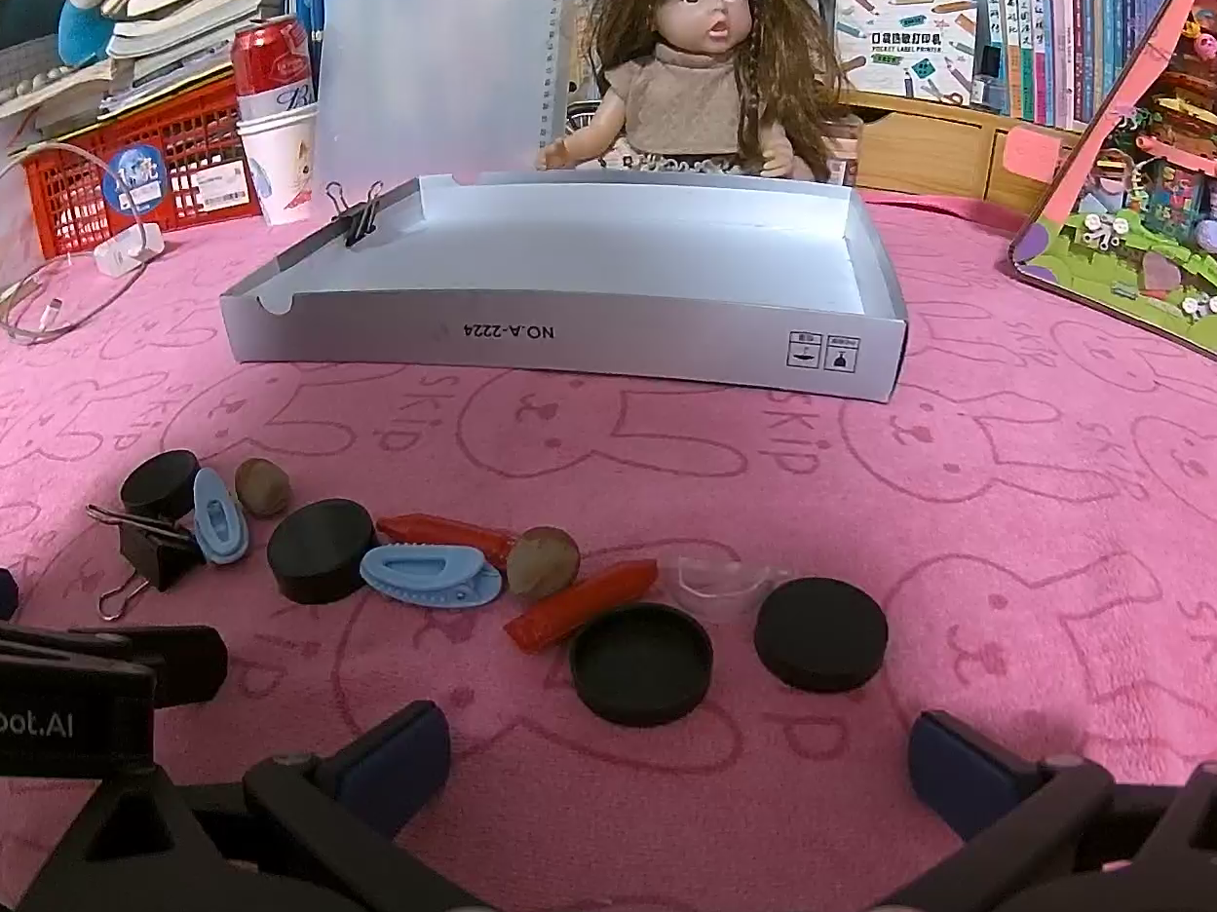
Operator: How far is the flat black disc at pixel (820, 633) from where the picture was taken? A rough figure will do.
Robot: 7 in
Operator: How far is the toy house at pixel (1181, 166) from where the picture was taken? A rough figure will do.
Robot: 12 in
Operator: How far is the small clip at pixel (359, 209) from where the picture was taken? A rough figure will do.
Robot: 15 in
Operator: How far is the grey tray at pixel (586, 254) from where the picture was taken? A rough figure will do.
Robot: 15 in
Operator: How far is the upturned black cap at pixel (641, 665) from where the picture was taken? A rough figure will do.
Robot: 7 in
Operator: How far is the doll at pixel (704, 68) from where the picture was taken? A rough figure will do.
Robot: 17 in
